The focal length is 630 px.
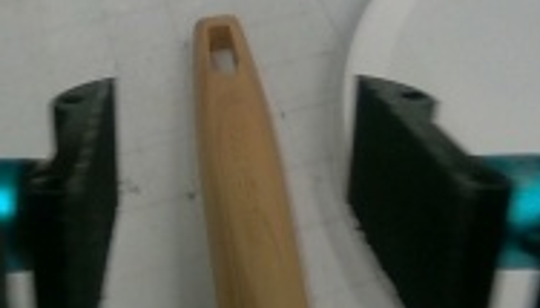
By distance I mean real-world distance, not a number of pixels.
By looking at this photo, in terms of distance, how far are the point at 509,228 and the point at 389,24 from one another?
5.62 inches

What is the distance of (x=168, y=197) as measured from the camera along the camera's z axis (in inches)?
7.35

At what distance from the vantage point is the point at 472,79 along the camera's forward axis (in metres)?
0.20

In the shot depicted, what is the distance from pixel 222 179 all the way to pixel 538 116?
9.5 cm

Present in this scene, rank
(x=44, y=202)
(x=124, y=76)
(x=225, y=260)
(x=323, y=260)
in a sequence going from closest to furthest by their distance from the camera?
1. (x=44, y=202)
2. (x=225, y=260)
3. (x=323, y=260)
4. (x=124, y=76)

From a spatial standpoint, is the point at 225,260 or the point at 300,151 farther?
the point at 300,151

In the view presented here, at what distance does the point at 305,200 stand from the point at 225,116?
1.35 inches

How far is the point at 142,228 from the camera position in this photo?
18.1 centimetres

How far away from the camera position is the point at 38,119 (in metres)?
0.20

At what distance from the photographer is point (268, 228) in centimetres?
16.1

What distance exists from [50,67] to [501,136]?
14.5cm

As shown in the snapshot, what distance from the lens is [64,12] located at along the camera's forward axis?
0.729 feet

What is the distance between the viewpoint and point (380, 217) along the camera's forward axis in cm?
9.5

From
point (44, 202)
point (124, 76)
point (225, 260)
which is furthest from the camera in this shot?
point (124, 76)

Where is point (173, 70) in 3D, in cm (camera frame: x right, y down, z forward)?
(-3.3, -2.9, 21.1)

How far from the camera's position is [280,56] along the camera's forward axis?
0.712 ft

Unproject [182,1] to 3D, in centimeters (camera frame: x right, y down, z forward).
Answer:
(-3.3, -5.7, 22.8)

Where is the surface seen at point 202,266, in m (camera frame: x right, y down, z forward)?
(-0.019, 0.031, 0.177)

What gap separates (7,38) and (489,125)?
0.16m

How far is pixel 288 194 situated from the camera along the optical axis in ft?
0.57

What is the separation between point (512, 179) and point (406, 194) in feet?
0.05

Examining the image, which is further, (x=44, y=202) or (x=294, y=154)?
(x=294, y=154)

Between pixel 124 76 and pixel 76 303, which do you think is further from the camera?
pixel 124 76
